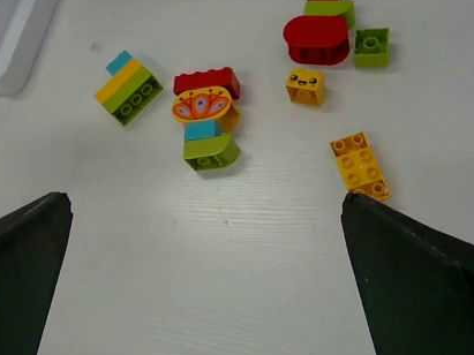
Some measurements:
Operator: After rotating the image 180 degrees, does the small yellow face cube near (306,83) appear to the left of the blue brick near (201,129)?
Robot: Yes.
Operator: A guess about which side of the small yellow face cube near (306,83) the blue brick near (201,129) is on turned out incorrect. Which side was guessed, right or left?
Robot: Right.
